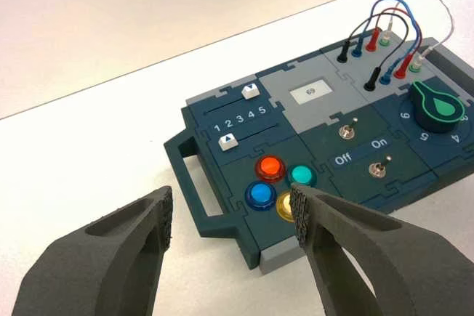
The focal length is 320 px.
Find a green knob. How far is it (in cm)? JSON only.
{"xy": [440, 108], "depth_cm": 34.0}
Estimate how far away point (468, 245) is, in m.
0.363
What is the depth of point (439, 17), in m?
0.571
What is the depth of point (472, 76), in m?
0.384
